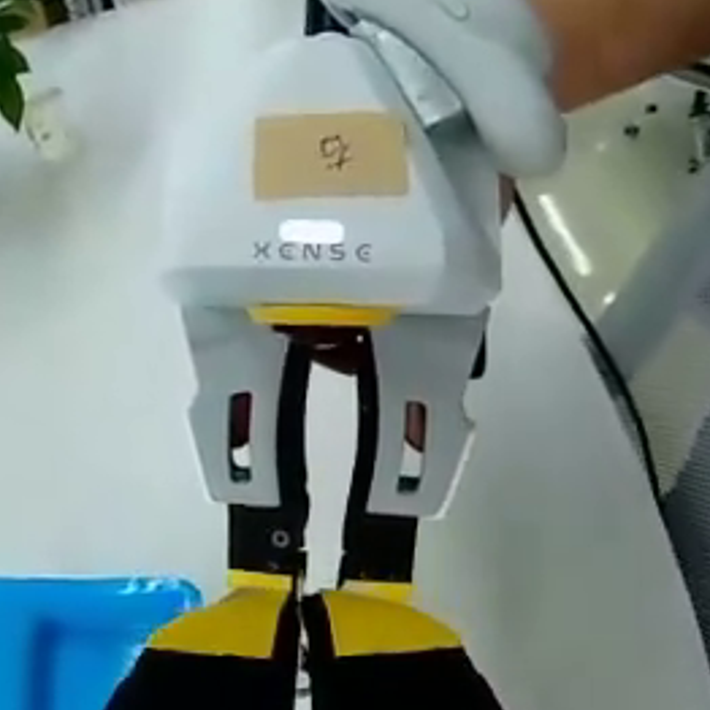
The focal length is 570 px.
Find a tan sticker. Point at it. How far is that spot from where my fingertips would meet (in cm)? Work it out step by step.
Where the fingertips would meet: at (314, 602), depth ≈ 11.6 cm
Tan sticker: at (307, 155), depth ≈ 8.9 cm
Ahead = object depth - fingertip depth = 8.9 - 11.6 = -2.7 cm
Right of the fingertips ≈ -0.2 cm
Down from the fingertips ≈ -8.7 cm
Straight-line distance = √(ahead² + right² + down²) = √((-2.7)² + (-0.2)² + (-8.7)²) = 9.1 cm
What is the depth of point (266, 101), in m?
0.09
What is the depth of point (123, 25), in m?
1.23
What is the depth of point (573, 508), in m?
0.29
